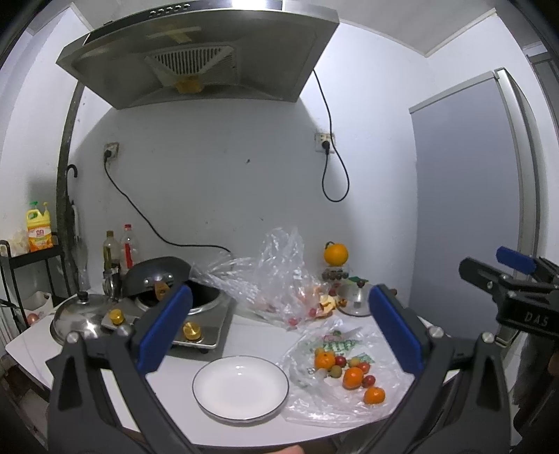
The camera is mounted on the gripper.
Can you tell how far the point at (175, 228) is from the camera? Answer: 0.818 meters.
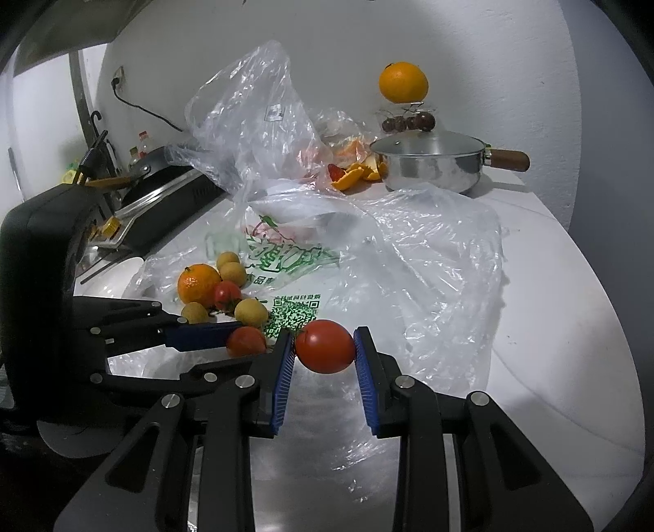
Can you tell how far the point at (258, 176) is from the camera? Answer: 0.354 meters.
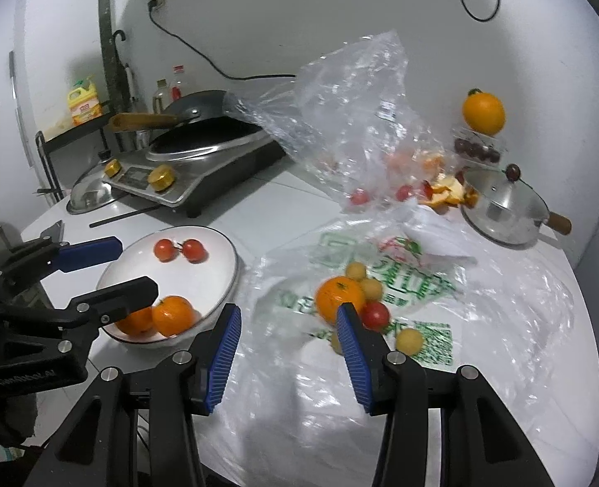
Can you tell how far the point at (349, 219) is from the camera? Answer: 0.262 meters.
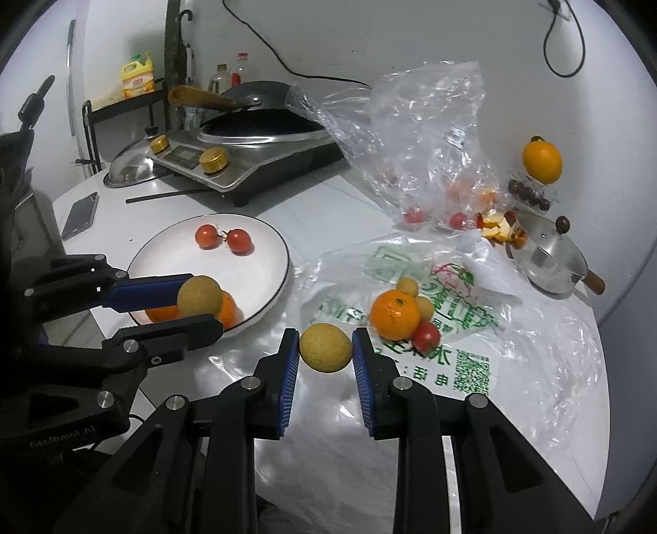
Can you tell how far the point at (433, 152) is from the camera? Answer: 0.318 meters.
